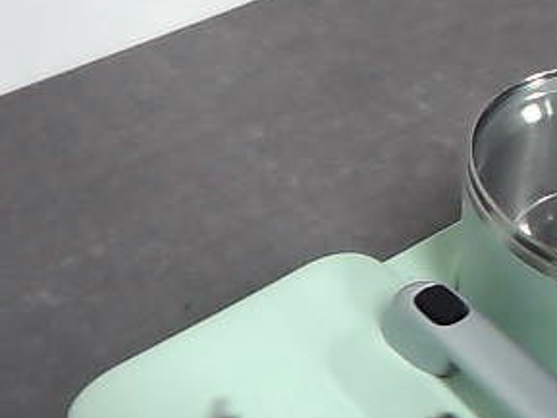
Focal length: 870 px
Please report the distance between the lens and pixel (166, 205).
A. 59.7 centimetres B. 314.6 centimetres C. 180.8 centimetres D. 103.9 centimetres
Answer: A
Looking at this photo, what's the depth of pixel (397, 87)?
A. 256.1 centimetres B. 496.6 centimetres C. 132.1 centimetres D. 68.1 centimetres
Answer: D
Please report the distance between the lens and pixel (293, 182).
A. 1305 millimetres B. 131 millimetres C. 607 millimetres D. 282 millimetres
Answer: C
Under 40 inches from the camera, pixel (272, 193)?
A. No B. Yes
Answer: B
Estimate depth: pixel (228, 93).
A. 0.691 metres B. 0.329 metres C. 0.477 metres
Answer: A
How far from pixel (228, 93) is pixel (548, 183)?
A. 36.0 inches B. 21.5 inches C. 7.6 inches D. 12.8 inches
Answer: D
